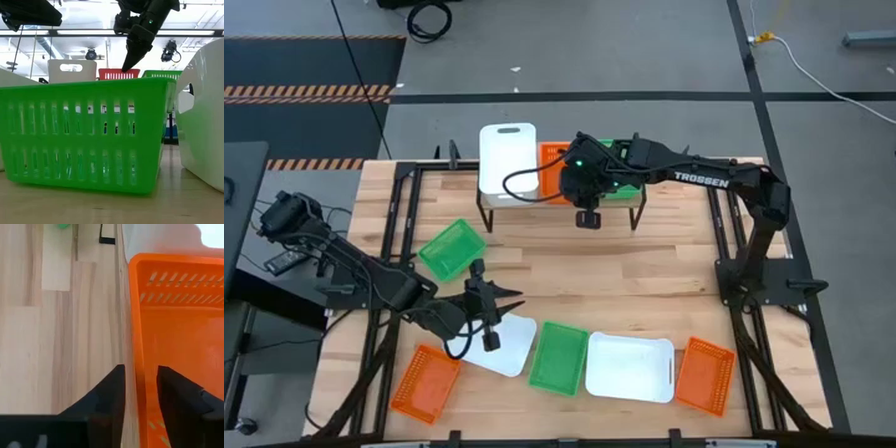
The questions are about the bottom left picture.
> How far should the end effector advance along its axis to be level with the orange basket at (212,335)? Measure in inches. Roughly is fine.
3 in.
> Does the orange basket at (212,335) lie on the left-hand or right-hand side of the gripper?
Right.
